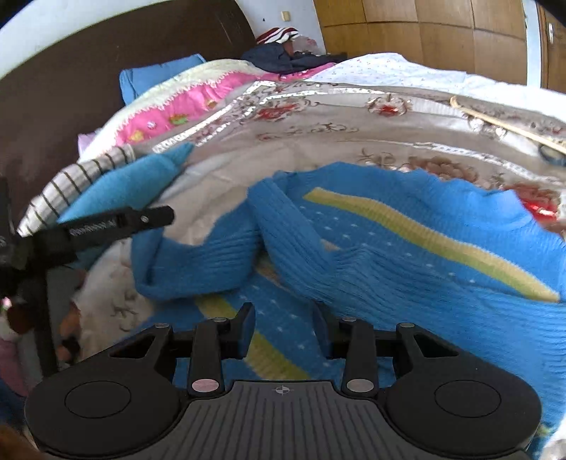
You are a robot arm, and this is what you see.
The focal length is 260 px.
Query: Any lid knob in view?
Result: no
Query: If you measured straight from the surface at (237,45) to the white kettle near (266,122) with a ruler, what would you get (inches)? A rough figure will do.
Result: no white kettle in this image
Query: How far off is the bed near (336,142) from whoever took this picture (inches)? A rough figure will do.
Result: 14
